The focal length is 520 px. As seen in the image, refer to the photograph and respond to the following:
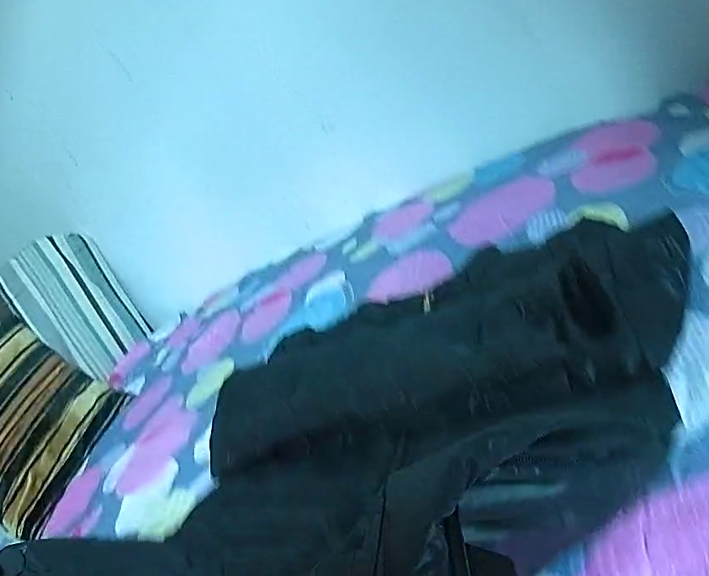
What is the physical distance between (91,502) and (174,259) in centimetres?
67.9

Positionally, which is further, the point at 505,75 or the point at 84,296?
the point at 84,296

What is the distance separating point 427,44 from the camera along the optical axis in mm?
793

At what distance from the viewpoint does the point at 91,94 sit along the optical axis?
1045 millimetres

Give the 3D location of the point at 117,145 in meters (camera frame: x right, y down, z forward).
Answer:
(-0.564, -0.356, 1.104)

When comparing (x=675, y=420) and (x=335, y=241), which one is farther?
(x=335, y=241)

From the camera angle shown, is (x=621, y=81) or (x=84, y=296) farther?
(x=84, y=296)

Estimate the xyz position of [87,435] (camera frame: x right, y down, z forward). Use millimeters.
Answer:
(-566, 278, 941)

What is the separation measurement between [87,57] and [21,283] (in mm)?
561

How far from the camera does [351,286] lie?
73.9cm

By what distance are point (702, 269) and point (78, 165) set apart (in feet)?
4.344

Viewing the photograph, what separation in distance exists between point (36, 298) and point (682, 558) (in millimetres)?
1348

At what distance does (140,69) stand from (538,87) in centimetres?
79.7

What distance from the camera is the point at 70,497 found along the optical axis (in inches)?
30.89

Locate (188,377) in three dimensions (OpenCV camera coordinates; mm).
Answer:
(-296, 149, 869)

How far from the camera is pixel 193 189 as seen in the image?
1107 mm

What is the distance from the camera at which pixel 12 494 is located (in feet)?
2.556

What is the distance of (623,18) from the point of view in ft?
2.140

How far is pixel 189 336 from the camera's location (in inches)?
41.66

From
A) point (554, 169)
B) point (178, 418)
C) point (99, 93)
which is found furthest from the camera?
point (99, 93)

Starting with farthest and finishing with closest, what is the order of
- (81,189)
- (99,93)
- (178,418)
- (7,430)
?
(81,189)
(99,93)
(7,430)
(178,418)

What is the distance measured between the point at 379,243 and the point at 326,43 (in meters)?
0.382

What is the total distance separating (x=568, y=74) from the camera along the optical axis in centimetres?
73.6
